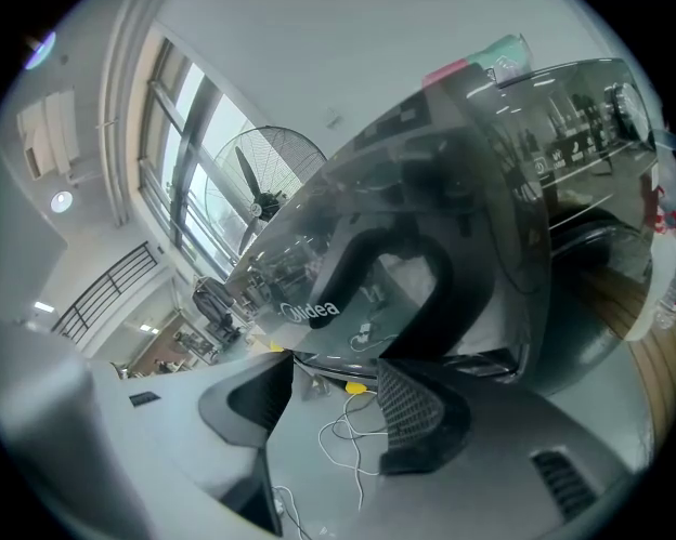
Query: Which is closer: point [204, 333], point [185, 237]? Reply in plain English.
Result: Pretty sure it's point [185, 237].
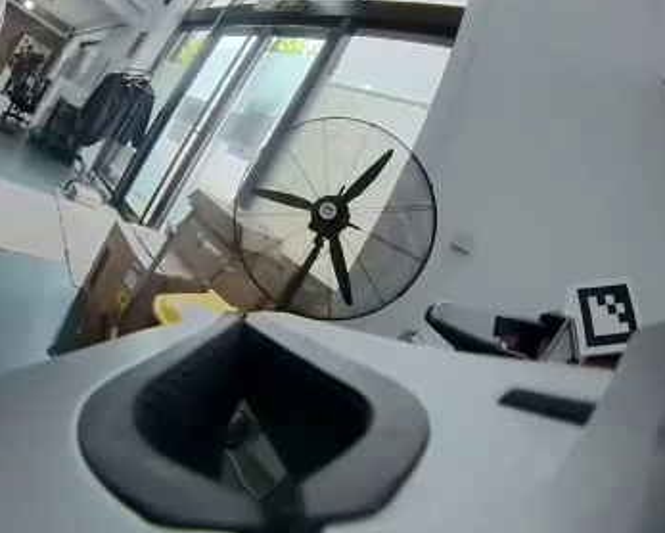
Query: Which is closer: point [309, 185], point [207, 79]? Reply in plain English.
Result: Pretty sure it's point [309, 185].
